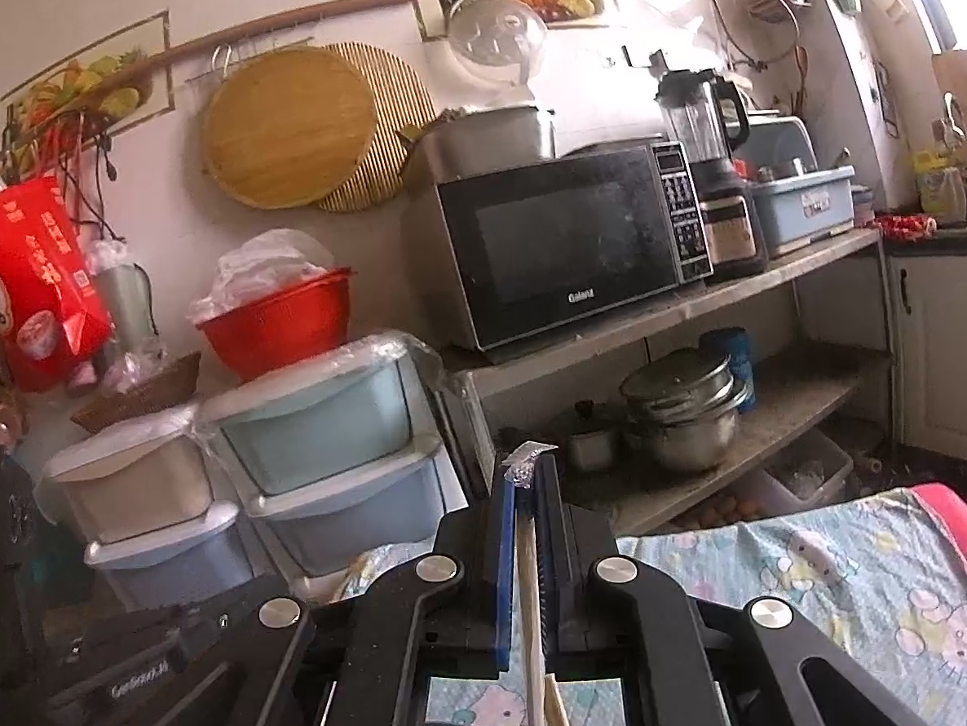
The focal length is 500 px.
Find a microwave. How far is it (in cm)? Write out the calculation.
Location: (529, 250)
Endpoints: (537, 163), (571, 321)
Apparent size = √((571 - 537)² + (321 - 163)²) = 162 px
Actual size ≈ 25.7 cm
Depth = focal length × actual size / apparent size = 500 × 25.7 / 162 = 79.3 cm
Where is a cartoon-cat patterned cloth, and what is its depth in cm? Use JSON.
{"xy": [901, 574], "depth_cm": 34.9}
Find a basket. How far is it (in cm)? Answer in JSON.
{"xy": [293, 324], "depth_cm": 68.6}
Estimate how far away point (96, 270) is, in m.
0.72
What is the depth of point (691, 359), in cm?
100.8
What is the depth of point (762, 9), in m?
1.23
